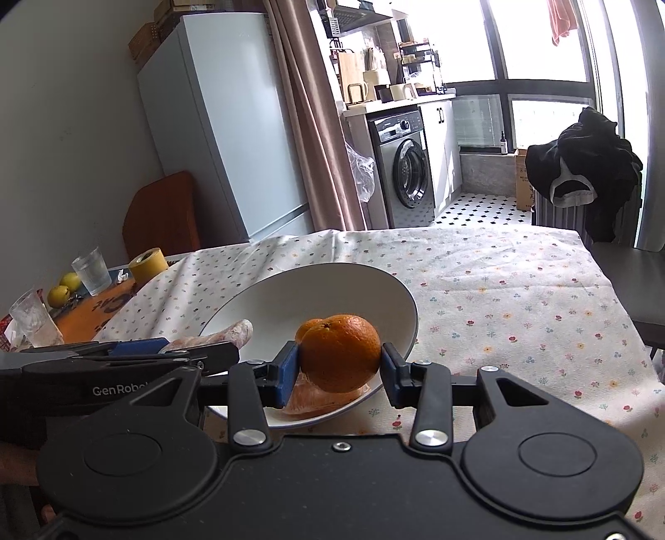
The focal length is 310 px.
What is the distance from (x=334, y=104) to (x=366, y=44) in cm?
158.6

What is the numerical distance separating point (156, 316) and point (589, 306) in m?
0.55

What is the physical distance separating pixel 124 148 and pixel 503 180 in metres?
2.60

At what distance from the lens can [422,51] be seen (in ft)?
6.78

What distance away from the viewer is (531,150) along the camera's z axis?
2.878 ft

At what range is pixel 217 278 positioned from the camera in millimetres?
467

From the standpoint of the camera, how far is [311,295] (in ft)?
1.08

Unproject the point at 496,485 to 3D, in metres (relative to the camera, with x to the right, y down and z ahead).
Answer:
(0.027, 0.036, 0.039)

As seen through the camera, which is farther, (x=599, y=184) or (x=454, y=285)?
(x=599, y=184)

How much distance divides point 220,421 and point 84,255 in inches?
24.32

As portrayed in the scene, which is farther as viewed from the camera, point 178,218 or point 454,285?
point 178,218

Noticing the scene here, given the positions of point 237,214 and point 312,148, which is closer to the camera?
point 237,214

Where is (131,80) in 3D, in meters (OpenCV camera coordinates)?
(-0.943, -0.869, 0.947)

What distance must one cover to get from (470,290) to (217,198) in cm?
96.2

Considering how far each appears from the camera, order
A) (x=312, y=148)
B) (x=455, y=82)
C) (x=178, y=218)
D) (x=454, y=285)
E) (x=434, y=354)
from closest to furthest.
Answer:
(x=434, y=354)
(x=454, y=285)
(x=178, y=218)
(x=312, y=148)
(x=455, y=82)

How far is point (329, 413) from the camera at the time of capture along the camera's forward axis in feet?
0.58

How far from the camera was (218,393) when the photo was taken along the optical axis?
0.08 m

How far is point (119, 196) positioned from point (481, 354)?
1429mm

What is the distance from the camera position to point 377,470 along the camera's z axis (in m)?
0.05

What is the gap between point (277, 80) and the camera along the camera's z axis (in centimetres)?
100.3

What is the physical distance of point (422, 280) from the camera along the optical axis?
339 mm

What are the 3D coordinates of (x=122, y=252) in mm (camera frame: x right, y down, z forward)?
(-976, -95, 1135)

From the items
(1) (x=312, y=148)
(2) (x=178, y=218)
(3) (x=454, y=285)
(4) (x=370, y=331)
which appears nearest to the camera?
(4) (x=370, y=331)
